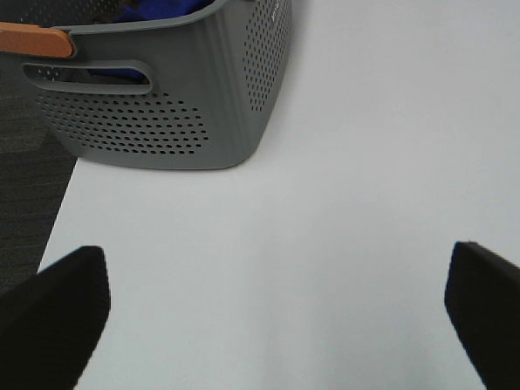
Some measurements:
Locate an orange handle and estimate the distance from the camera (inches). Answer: column 31, row 38, 13.1 inches
